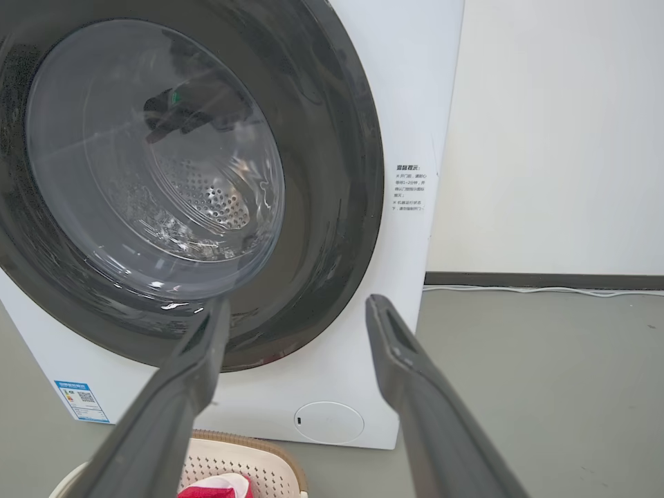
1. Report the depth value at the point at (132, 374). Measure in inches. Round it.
19 in
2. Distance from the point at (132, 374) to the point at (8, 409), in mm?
411 mm
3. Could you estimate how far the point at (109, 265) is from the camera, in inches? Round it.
16 in
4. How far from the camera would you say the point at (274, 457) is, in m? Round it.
0.41 m
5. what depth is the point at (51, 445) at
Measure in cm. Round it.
54 cm
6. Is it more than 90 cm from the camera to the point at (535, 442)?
no
